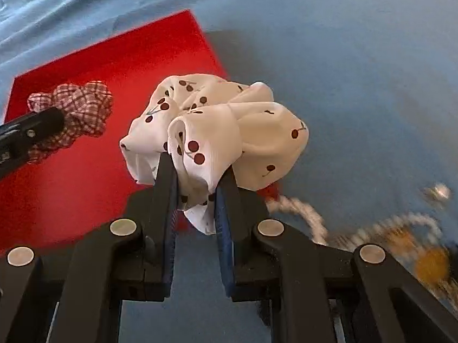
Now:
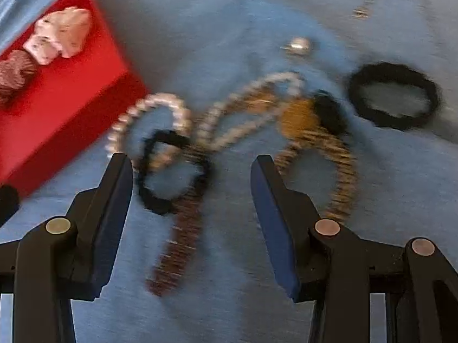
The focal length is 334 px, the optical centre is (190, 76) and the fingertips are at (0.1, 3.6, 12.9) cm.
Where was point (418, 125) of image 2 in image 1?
out of view
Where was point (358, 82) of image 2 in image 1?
out of view
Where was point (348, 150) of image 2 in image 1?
out of view
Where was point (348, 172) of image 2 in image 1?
out of view
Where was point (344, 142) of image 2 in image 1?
out of view
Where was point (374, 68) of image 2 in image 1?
out of view
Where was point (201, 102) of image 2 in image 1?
[339, 222]
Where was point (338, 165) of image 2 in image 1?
out of view
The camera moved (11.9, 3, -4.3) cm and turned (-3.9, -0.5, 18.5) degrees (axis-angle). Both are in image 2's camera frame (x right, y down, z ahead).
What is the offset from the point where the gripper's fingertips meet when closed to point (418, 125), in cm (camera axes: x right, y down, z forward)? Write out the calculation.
Match in image 1: out of view, so can't triangulate
Estimated depth ≈ 13.8 cm
Right of the camera ≈ 11.5 cm
Down from the camera ≈ 2.5 cm
From the fingertips = (right, down, depth) - fingertips = (11.5, 2.5, 13.8) - (0.1, 3.6, 12.9) = (11.4, -1.1, 0.9) cm
Between the fingers? no
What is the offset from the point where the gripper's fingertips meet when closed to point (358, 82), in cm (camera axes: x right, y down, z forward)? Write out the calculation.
Match in image 1: out of view, so can't triangulate
Estimated depth ≈ 17.1 cm
Right of the camera ≈ 9.5 cm
Down from the camera ≈ 0.4 cm
From the fingertips = (right, down, depth) - fingertips = (9.5, 0.4, 17.1) - (0.1, 3.6, 12.9) = (9.4, -3.2, 4.2) cm
Between the fingers? no
